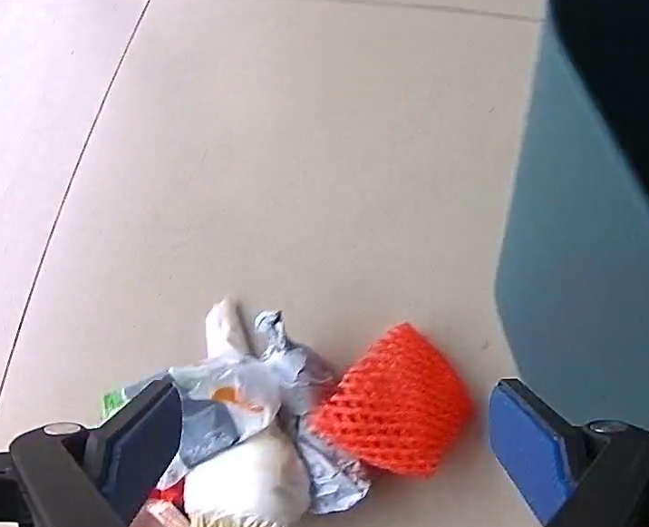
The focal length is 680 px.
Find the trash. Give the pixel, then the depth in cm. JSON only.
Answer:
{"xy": [273, 437], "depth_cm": 40.2}

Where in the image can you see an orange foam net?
[394,412]

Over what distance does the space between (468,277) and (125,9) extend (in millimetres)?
404

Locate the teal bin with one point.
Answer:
(607, 262)

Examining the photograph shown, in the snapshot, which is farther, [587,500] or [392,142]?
[392,142]

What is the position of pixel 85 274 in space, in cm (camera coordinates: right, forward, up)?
(-18.2, 49.5, -1.0)

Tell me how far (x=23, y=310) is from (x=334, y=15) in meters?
0.359

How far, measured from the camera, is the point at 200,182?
515 mm

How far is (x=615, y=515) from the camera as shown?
7.4 cm

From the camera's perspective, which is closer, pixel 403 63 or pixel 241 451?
pixel 241 451

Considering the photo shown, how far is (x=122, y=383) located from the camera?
1.511 ft

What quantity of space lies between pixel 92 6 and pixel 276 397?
431mm

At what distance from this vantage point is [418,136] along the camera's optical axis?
0.511 m

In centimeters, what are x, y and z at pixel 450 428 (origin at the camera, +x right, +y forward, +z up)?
(7.7, 40.2, -10.1)

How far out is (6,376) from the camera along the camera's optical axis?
18.48 inches

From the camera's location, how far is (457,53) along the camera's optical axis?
53.7cm

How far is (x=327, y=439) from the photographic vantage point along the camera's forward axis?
407mm

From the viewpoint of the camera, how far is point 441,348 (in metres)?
0.449

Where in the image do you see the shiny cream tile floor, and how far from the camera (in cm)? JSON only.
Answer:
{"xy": [254, 81], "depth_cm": 54.6}

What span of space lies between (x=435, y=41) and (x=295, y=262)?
22.7 cm

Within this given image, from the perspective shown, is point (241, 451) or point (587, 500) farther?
point (241, 451)
